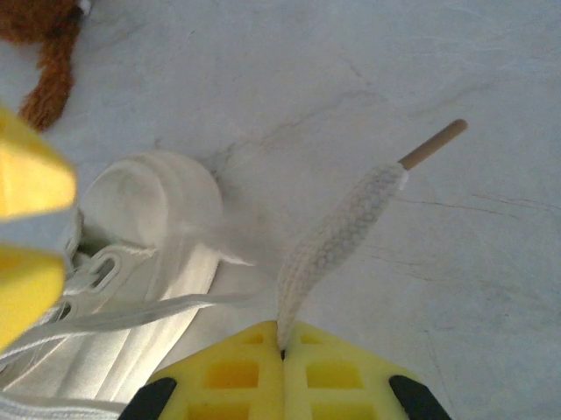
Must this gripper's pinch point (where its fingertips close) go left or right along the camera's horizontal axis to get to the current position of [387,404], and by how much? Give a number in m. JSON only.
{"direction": "right", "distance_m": 0.017}

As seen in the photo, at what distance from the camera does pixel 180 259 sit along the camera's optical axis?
175 millimetres

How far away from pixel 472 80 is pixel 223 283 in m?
0.172

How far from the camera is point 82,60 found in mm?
302

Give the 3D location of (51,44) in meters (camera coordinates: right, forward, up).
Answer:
(-0.197, 0.298, 0.146)

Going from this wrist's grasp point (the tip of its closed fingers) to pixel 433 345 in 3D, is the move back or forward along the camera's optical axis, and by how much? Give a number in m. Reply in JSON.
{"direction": "forward", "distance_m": 0.063}

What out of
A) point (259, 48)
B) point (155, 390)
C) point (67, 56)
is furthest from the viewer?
point (67, 56)

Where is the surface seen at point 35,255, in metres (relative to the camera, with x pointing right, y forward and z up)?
(-0.058, 0.082, -0.011)

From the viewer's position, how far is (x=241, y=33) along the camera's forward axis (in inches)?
9.30

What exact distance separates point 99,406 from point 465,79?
247 mm

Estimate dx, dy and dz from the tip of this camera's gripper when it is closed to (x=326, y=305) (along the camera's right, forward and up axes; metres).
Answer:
(0.024, 0.085, -0.014)

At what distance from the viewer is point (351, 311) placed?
0.565ft

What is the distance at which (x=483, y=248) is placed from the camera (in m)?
0.155

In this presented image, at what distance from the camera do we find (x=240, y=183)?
0.212 m

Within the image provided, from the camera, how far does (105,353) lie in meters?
0.164

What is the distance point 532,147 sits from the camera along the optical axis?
0.155 meters

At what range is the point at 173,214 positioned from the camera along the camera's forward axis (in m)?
0.169

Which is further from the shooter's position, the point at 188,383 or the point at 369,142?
the point at 369,142

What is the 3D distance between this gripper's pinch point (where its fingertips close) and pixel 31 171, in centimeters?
9.1

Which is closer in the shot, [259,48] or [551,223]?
[551,223]

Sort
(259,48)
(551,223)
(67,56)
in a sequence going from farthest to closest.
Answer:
(67,56) → (259,48) → (551,223)

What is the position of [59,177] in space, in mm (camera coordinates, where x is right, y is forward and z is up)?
(-70, 111, 11)

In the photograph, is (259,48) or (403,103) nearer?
(403,103)

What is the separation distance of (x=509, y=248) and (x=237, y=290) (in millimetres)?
138

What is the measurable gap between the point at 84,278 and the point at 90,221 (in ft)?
0.104

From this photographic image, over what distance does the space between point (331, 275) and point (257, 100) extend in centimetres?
11.9

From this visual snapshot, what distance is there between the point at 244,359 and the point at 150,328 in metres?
0.123
